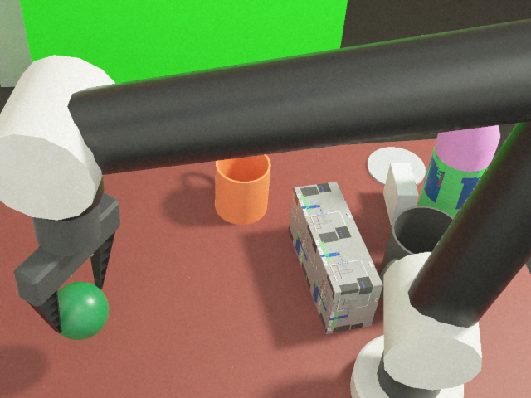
the mug located at [242, 195] distance from viewpoint: 105.7 cm
distance from camera to the box located at [333, 258]: 95.3 cm
the ball located at [82, 310] camera depth: 84.7 cm
range the mug located at [242, 195] to the box located at [333, 258]: 17.5 cm
